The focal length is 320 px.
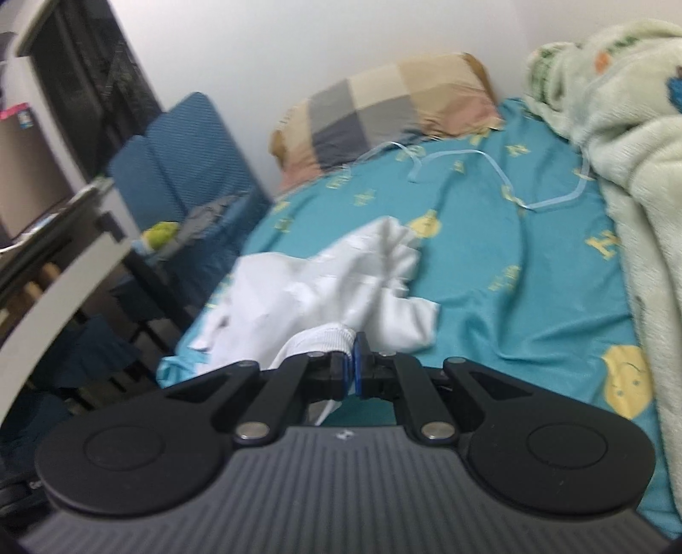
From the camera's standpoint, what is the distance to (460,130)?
2.505 feet

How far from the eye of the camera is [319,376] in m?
0.10

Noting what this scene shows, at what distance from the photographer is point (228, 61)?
1039 millimetres

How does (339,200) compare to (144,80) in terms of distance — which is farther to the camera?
(144,80)

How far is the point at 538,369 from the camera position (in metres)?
0.22

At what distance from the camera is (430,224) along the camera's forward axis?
1.539 feet

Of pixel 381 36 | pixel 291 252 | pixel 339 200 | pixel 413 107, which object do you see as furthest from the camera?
pixel 381 36

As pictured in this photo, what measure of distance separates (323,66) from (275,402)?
49.10 inches

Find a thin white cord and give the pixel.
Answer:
[500, 172]

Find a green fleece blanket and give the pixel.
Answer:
[618, 140]

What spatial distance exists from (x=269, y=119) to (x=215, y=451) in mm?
1326

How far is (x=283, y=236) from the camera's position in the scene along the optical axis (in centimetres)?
68.1

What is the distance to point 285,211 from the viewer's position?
0.81m

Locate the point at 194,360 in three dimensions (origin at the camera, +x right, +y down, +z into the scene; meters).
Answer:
(-0.231, 0.144, 0.428)

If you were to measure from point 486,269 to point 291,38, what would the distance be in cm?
114.1

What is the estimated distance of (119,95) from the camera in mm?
1184

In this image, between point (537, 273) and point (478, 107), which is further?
point (478, 107)

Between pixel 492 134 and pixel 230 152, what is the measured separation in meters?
1.04

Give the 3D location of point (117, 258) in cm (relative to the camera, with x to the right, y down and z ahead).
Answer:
(-60.4, -2.0, 68.2)
